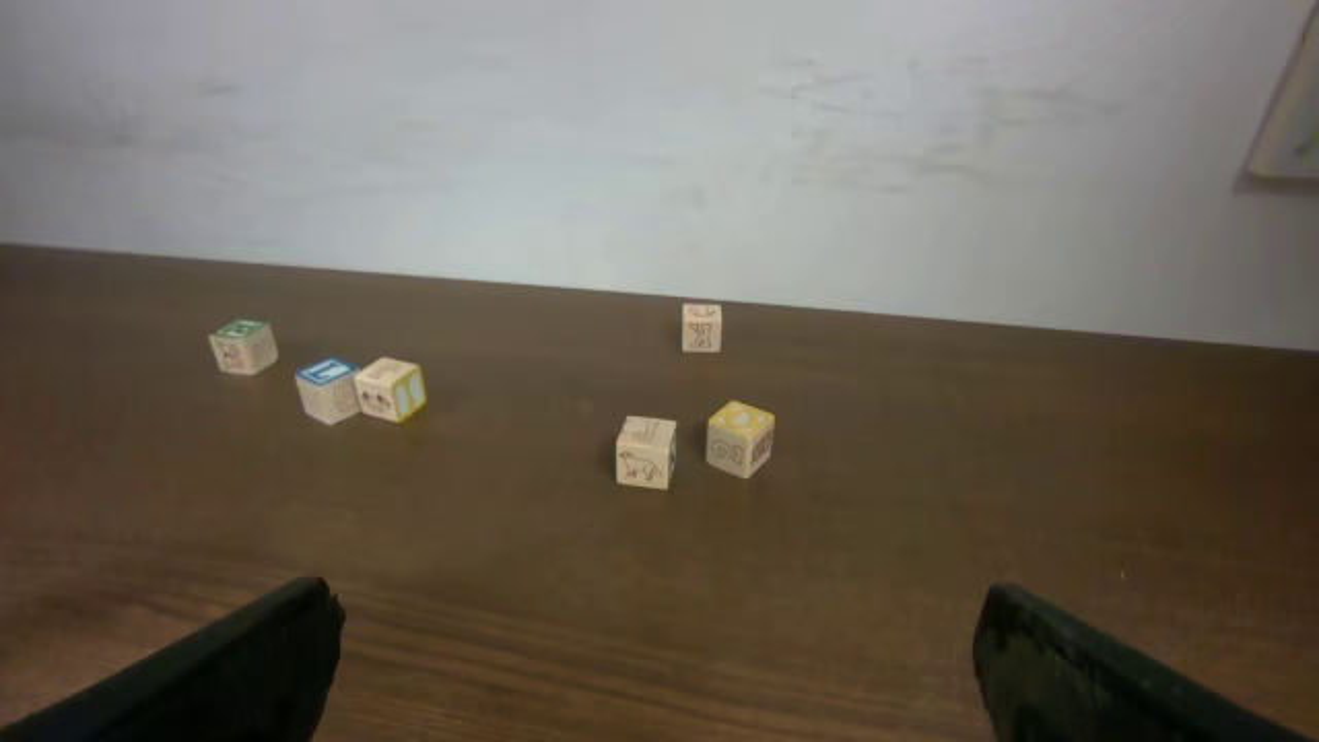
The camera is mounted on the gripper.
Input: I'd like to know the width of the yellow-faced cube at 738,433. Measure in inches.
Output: 1.6
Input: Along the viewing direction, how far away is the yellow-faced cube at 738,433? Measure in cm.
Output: 38.9
